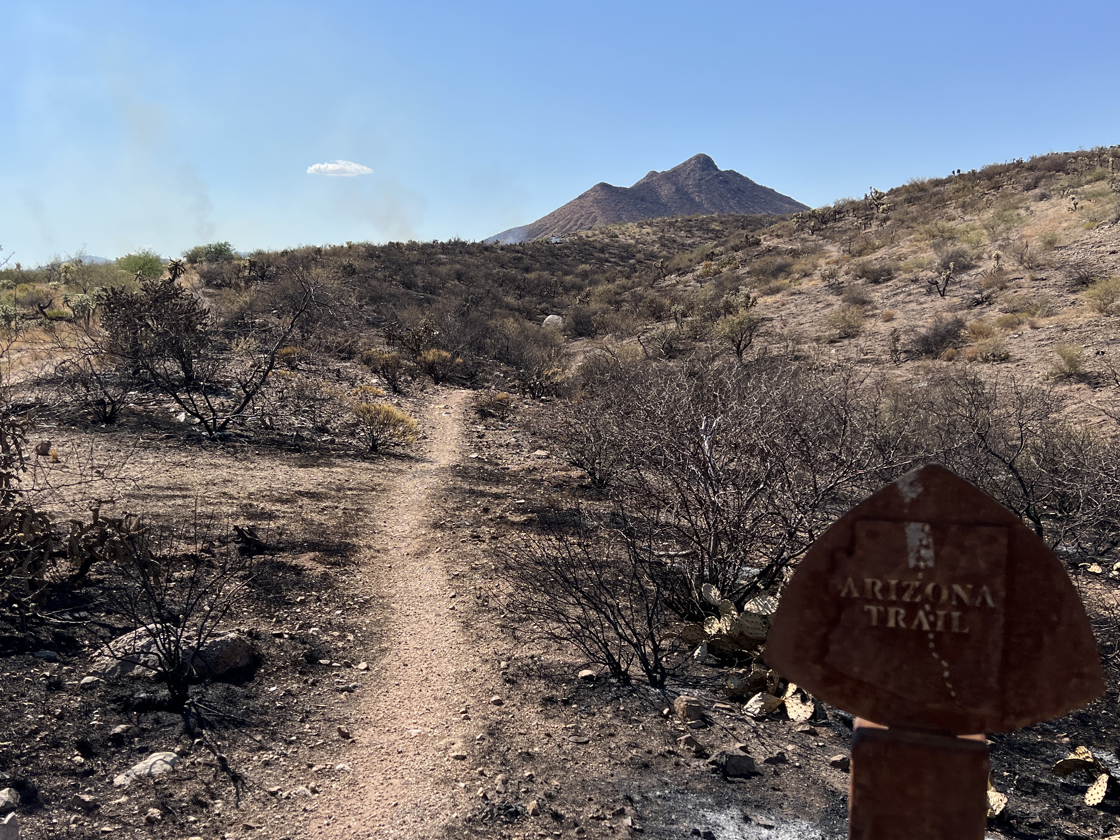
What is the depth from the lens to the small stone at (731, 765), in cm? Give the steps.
Edges: (708, 763), (756, 764)
Physical size across the view: about 25.5 cm
Size in the image = sqrt((756 - 708)^2 + (764 - 763)^2) = 48 px
Focal length: about 800 px
Depth = focal length * physical size / size in the image = 800 * 25.5 / 48 = 425.0 cm
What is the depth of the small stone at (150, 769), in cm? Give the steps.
Edges: (113, 779), (178, 759)
Physical size across the view: about 35.0 cm
Size in the image = sqrt((178 - 113)^2 + (779 - 759)^2) = 68 px
Depth = focal length * physical size / size in the image = 800 * 35.0 / 68 = 411.8 cm
